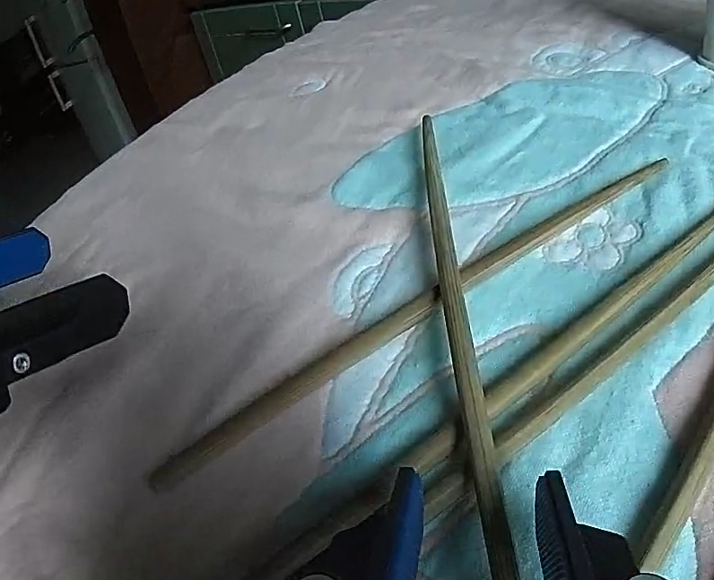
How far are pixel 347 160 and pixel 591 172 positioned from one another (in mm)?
118

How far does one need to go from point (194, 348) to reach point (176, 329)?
1.7 cm

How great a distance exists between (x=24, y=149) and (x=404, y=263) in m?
4.00

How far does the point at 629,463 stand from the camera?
0.13 meters

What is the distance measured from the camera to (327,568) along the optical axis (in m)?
0.08

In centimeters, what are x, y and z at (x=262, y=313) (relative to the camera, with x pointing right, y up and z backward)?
(-3.6, -0.8, -20.7)

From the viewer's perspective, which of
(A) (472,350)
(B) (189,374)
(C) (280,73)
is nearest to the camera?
(A) (472,350)

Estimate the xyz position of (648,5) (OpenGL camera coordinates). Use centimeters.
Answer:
(23.2, 25.4, -38.1)

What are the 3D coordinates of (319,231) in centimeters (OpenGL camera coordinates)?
(-1.6, 2.5, -23.4)

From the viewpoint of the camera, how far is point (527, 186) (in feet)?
0.73

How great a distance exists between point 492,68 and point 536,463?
0.854ft

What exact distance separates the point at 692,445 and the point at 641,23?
1.181 feet

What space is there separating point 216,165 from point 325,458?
0.681 ft

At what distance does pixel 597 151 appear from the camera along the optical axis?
232 mm

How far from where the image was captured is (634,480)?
0.12 meters

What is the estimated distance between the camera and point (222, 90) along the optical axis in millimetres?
407

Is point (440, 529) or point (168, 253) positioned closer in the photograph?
point (440, 529)

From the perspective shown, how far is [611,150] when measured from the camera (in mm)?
230

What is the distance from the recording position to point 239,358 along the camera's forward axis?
0.19 m

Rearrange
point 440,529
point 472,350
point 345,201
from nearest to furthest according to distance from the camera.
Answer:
point 440,529 → point 472,350 → point 345,201

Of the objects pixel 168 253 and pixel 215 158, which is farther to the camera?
pixel 215 158

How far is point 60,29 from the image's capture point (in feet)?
5.09

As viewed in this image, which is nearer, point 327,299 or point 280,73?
point 327,299
